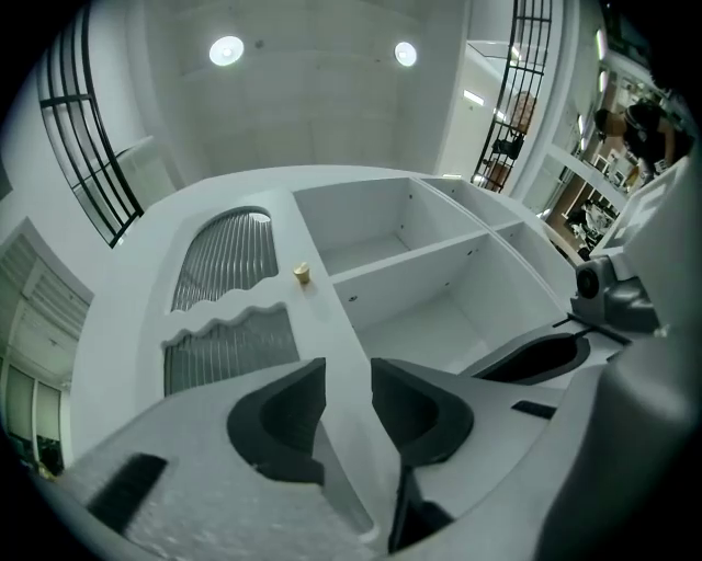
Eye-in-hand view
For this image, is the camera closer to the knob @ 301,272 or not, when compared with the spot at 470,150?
yep
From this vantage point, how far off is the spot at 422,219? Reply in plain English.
The camera is separated from the spot at 422,219 by 50.9 centimeters.
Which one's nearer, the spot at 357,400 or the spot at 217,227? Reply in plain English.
Between the spot at 357,400 and the spot at 217,227, the one closer to the camera is the spot at 357,400.
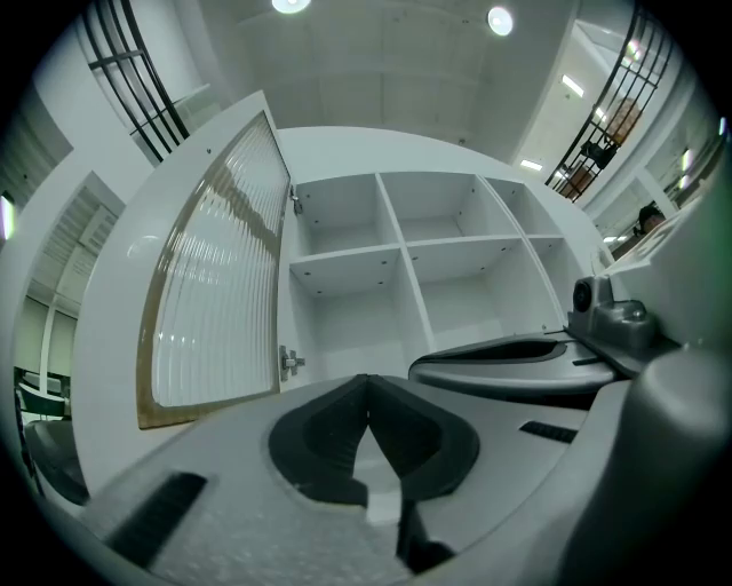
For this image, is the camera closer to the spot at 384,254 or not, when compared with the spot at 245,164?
nope
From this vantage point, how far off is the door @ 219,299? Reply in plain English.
The camera is separated from the door @ 219,299 by 16.3 centimeters.
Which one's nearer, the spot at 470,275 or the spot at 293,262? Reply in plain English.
Between the spot at 470,275 and the spot at 293,262, the one closer to the camera is the spot at 293,262.
